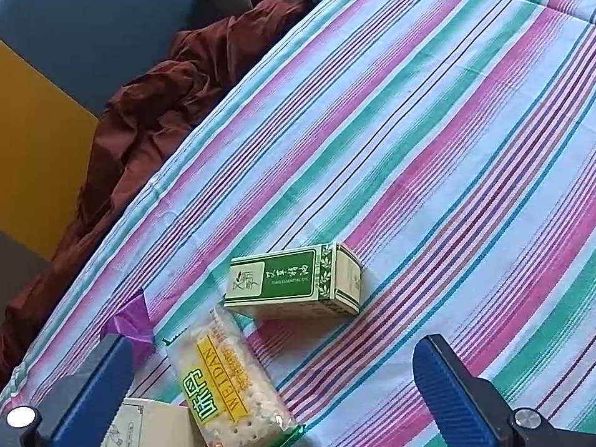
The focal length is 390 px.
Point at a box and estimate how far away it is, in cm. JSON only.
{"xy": [311, 281], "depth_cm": 18.7}
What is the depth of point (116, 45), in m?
0.715
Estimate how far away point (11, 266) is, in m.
0.826
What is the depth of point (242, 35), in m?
0.481
